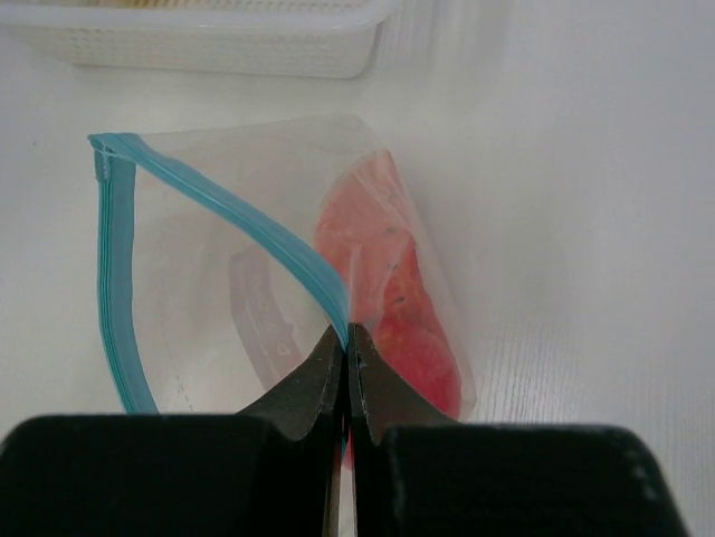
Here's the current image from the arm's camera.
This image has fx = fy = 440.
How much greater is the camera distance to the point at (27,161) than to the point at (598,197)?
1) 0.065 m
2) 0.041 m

1

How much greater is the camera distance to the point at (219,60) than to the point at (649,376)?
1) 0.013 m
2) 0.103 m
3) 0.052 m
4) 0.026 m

3

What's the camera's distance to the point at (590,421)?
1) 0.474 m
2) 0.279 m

2

